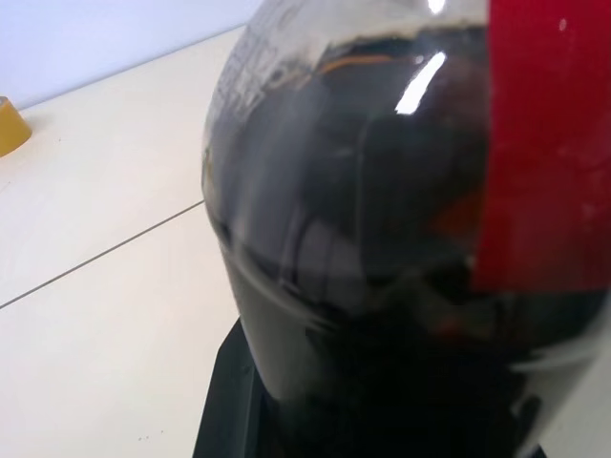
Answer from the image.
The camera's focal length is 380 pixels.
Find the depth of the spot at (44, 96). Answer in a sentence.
In camera coordinates, the spot at (44, 96) has a depth of 48.6 cm.

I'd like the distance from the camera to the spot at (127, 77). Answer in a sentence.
The estimated depth of the spot at (127, 77) from the camera is 48.6 cm.

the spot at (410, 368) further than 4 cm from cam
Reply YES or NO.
YES

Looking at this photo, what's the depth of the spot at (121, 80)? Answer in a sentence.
Seen from the camera, the spot at (121, 80) lies at a depth of 48.0 cm.

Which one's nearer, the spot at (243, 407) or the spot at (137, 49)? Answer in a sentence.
Measured from the camera, the closer of the spot at (243, 407) and the spot at (137, 49) is the spot at (243, 407).

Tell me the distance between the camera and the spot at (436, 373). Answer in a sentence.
The range from the camera to the spot at (436, 373) is 7.9 cm.

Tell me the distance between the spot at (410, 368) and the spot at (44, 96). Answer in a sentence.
The actual distance between the spot at (410, 368) and the spot at (44, 96) is close to 58.5 cm.

